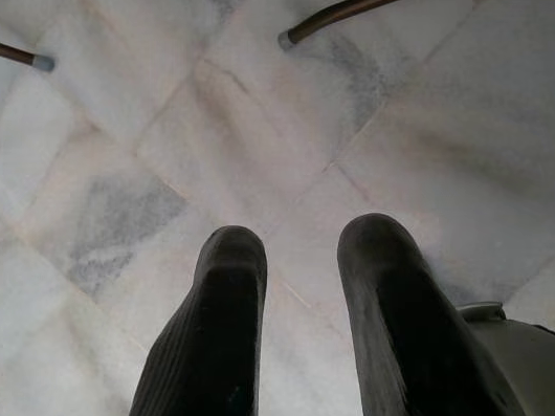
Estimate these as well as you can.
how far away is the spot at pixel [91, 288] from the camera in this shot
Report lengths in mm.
721 mm.
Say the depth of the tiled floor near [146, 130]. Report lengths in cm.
70.2 cm.
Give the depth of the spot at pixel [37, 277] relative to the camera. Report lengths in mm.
747 mm.
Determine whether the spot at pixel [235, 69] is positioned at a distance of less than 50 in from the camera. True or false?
True.
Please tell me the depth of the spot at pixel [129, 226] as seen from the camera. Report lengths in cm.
70.6 cm.
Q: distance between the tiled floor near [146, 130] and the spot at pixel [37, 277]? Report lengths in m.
0.330 m.
